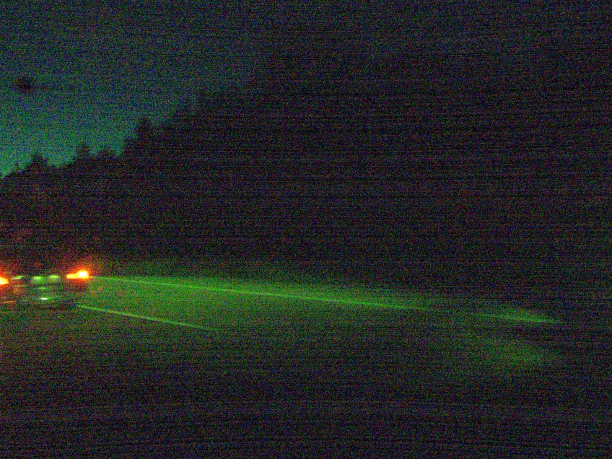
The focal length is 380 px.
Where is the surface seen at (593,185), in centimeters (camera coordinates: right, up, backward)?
(1165, 172, -1513)

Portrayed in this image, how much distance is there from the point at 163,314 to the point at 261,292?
372cm

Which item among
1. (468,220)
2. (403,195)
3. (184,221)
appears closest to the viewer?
(468,220)

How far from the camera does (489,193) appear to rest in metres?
16.5

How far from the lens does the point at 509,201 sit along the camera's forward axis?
51.3 ft

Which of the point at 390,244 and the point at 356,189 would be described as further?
the point at 356,189

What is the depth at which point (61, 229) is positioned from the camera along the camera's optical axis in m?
34.9

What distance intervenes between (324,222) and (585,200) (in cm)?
1083

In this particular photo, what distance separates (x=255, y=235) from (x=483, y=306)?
1407 cm

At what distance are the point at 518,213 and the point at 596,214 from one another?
2.44m

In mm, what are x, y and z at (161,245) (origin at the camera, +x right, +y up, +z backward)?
(-9562, -1047, -24856)

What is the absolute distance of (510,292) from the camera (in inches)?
410

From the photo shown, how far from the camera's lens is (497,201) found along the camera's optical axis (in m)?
15.9

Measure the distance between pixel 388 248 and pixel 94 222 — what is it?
28.9 meters

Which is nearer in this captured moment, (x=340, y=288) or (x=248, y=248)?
(x=340, y=288)

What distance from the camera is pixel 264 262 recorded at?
1791 centimetres

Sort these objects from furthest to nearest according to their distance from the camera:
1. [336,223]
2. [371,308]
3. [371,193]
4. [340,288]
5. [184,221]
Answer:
1. [184,221]
2. [371,193]
3. [336,223]
4. [340,288]
5. [371,308]

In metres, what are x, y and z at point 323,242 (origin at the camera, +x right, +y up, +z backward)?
(0.83, -0.60, -18.14)

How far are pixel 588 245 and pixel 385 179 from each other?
36.7ft

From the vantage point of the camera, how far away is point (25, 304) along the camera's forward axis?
5.80 meters

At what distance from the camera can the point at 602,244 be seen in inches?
474

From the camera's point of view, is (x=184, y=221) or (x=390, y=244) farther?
(x=184, y=221)

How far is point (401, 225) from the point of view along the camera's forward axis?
16.9 meters
